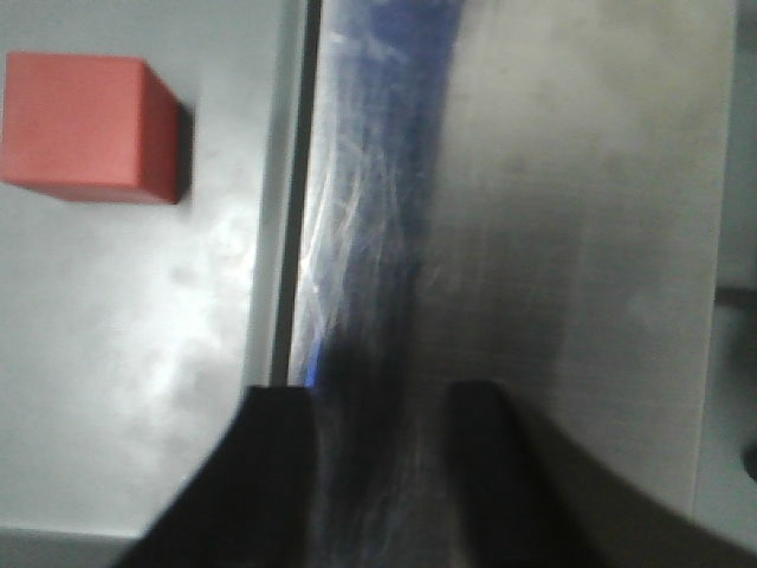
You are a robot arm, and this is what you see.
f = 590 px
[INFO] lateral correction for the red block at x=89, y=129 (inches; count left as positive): 2.7
